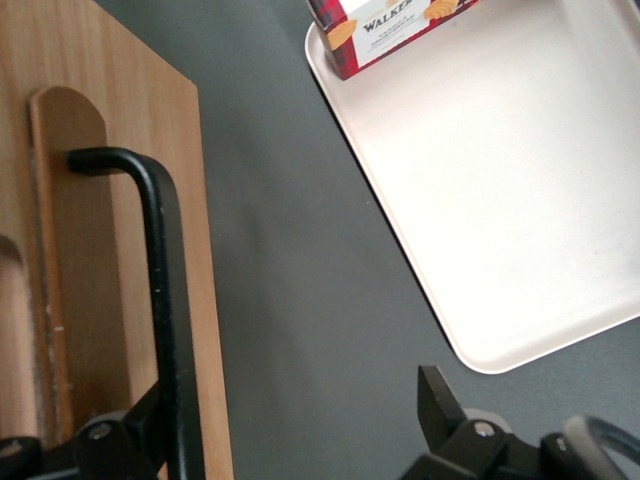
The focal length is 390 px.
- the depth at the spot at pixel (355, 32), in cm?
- 30.0 centimeters
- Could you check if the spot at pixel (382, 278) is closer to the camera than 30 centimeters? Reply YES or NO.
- NO
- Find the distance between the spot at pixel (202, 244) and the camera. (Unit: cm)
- 23.1 centimeters
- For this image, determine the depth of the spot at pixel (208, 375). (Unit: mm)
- 205 millimeters
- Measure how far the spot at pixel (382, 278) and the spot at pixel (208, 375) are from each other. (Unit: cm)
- 21.6 centimeters
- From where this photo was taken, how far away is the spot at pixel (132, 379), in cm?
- 14.9 centimeters
